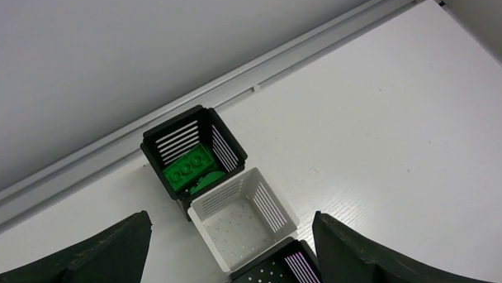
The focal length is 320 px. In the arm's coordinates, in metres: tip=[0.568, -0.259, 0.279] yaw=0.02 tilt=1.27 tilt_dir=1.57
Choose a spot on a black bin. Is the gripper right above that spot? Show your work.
Black bin: at (172, 138)
Spot straight below the gripper: (225, 267)
Error right in the picture ~ -0.059 m
Error up in the picture ~ 0.140 m
Picture right, in the arm's axes = (cos(yaw), sin(yaw)) = (cos(0.02), sin(0.02)) = (1.000, 0.020)
Picture up, in the arm's axes = (-sin(yaw), cos(yaw)) = (-0.020, 1.000)
Move = error right * picture right + error up * picture up = -0.059 * (1.000, 0.020) + 0.140 * (-0.020, 1.000) = (-0.062, 0.139) m
Goal = tip + move = (0.568, -0.259) + (-0.062, 0.139) = (0.506, -0.120) m
Distance to move = sqrt((-0.062)**2 + 0.139**2) = 0.152 m
Lined up (within 0.02 m)? 0.152 >= 0.02, so no
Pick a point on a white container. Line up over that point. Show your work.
White container: at (243, 217)
Spot straight below the gripper: (225, 267)
Error right in the picture ~ 0.023 m
Error up in the picture ~ 0.077 m
Picture right, in the arm's axes = (cos(yaw), sin(yaw)) = (cos(0.02), sin(0.02)) = (1.000, 0.020)
Picture up, in the arm's axes = (-sin(yaw), cos(yaw)) = (-0.020, 1.000)
Move = error right * picture right + error up * picture up = 0.023 * (1.000, 0.020) + 0.077 * (-0.020, 1.000) = (0.021, 0.077) m
Goal = tip + move = (0.568, -0.259) + (0.021, 0.077) = (0.589, -0.182) m
Distance to move = sqrt(0.021**2 + 0.077**2) = 0.080 m
Lined up already (within 0.02 m)? 0.080 >= 0.02, so no
